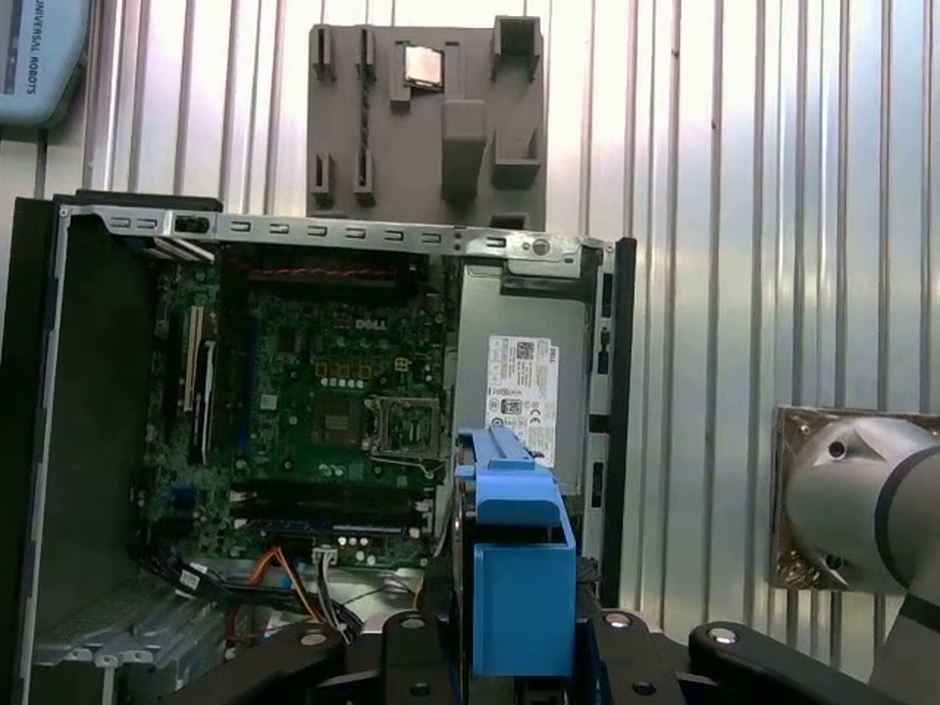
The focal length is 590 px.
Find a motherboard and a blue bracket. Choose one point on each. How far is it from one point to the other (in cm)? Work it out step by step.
Motherboard: at (298, 417), depth: about 48.5 cm
Blue bracket: at (523, 572), depth: about 11.7 cm
Gap across the image: about 15.1 cm
Depth gap = 48.5 - 11.7 = 36.8 cm
Total distance = sqrt(gap across the image^2 + depth gap^2) = sqrt(15.1^2 + 36.8^2) = 39.8 cm
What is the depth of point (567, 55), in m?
0.53
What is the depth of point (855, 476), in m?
0.45
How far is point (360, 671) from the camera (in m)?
0.10
